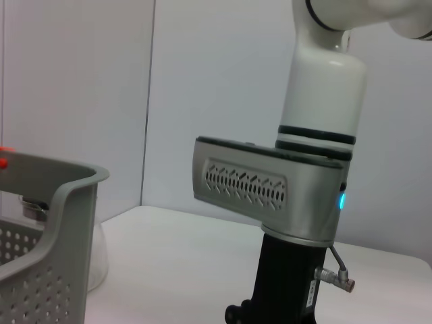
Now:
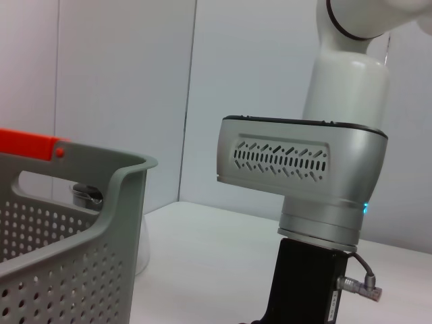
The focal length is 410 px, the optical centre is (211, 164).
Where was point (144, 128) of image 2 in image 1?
[102, 131]
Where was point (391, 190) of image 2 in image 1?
[351, 189]
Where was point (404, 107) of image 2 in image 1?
[363, 107]
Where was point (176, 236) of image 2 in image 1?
[137, 243]
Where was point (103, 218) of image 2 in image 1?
[45, 240]
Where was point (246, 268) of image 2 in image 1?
[209, 274]
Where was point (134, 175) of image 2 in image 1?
[81, 190]
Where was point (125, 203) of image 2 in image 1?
[72, 221]
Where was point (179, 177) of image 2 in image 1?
[141, 180]
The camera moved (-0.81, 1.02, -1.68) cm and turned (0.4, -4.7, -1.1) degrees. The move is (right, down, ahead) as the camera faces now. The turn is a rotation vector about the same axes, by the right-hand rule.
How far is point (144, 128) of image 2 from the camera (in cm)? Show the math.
Match in image 1: (102, 131)
Lens distortion: small
Without the rotation = (102, 131) rotated by (-0.4, 4.7, 1.1) degrees = (138, 133)
Shift in x = 138 - 144 = -6 px, too small to triangulate
Estimated depth ~ 76.7 cm
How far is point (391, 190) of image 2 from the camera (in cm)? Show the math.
Match in image 1: (351, 189)
Lens distortion: small
Without the rotation = (351, 189) rotated by (-0.4, 4.7, 1.1) degrees = (389, 196)
Shift in y = 196 - 190 = 6 px, too small to triangulate
Estimated depth ~ 79.6 cm
